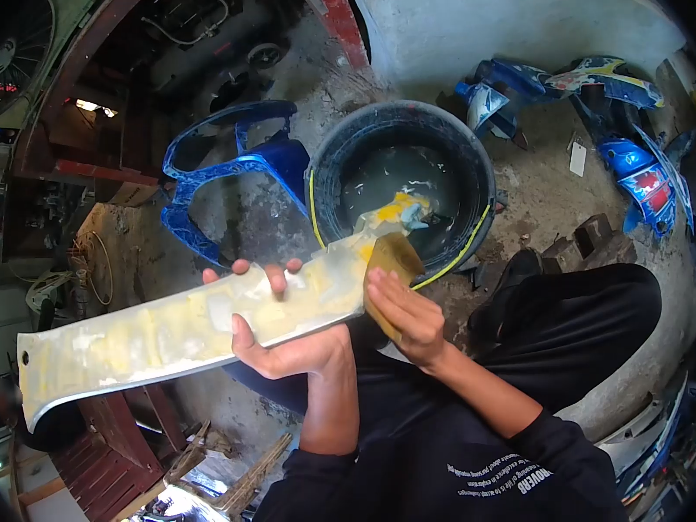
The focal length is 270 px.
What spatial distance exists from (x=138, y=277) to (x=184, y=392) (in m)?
0.579

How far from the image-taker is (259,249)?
80.1 centimetres

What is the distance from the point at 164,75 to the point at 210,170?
1.824ft

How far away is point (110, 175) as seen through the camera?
52.7cm

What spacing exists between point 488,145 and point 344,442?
2.392 ft

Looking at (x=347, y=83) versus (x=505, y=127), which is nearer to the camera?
(x=505, y=127)

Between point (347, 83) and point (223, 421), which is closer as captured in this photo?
point (347, 83)

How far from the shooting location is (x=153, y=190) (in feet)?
2.633

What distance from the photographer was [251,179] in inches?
30.93

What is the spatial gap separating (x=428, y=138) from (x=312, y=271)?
0.429m

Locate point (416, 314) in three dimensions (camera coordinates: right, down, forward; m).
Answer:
(0.076, 0.058, 0.285)

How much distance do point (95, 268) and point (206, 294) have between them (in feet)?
5.221

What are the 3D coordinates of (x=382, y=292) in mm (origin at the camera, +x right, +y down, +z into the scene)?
(37, 34, 285)

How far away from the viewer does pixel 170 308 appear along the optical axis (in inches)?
8.31

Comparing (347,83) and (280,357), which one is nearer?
(280,357)

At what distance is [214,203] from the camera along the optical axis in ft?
2.773

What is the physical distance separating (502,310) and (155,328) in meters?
0.634

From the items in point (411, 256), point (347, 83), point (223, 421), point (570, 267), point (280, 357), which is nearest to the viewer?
point (280, 357)

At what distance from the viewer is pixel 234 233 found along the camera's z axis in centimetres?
82.3

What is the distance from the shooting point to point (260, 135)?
2.563ft

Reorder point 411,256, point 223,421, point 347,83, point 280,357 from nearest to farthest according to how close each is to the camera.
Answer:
point 280,357, point 411,256, point 347,83, point 223,421

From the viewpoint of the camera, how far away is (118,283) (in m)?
1.038

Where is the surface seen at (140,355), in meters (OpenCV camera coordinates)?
(-0.180, 0.081, 0.169)
